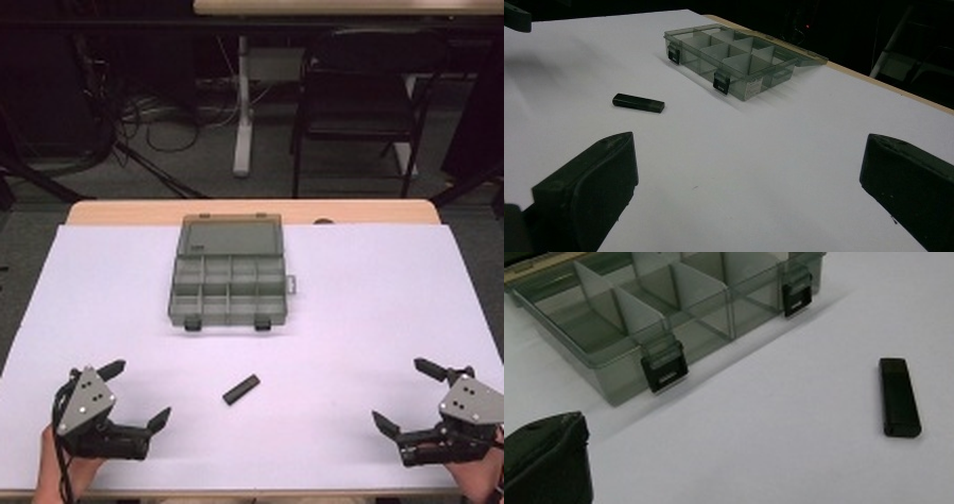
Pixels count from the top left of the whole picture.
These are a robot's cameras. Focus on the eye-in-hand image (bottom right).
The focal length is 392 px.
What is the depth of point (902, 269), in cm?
34.3
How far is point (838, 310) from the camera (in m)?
0.30
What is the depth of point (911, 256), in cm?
35.8
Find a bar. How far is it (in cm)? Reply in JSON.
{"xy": [899, 398], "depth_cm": 21.6}
